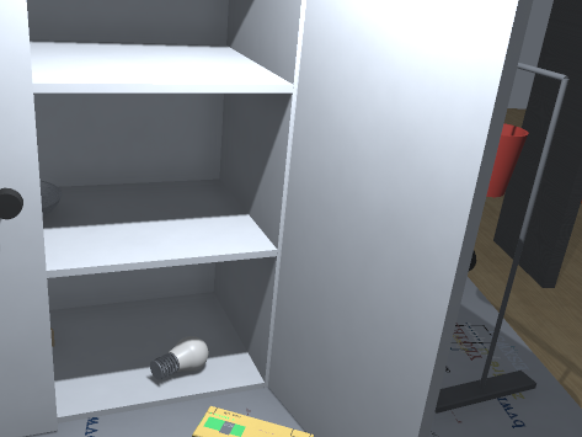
Camera distance of pixel <111, 25>?
Approx. 78.0 cm
Camera distance of the bulb @ <181, 358>?
Approx. 77.1 cm
Camera distance of pixel <41, 352>?
Approx. 64.5 cm
Camera distance of pixel <394, 331>?
Approx. 56.9 cm
Camera distance of pixel <96, 321>?
Approx. 88.0 cm
Camera distance of pixel <86, 410>?
Approx. 71.6 cm
